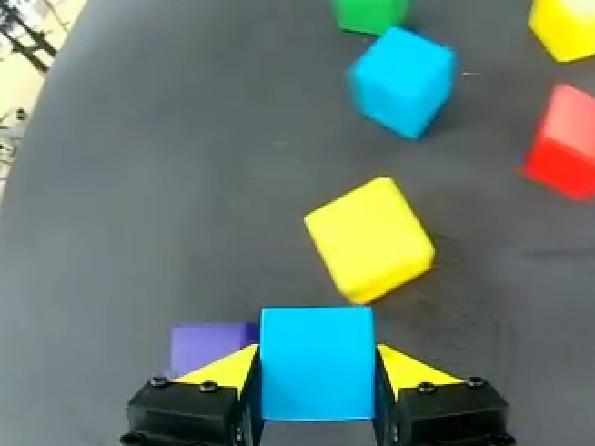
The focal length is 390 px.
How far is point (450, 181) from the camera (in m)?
0.153
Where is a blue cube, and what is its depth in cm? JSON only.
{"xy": [315, 359], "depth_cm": 9.3}
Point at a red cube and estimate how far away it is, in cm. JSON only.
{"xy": [574, 142], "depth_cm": 11.7}
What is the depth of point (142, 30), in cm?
23.7
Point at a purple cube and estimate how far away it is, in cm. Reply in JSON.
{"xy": [208, 341], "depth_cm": 12.0}
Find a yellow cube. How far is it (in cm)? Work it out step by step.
Position in the image: (372, 239)
Endpoints: (326, 265), (416, 217)
Span in the image = sqrt((416 - 326)^2 + (265 - 217)^2) = 102 px
Actual span ≈ 3.2 cm
Distance from the camera = focal length * actual span / span in the image = 390 * 3.2 / 102 = 12.2 cm
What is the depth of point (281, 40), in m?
0.198
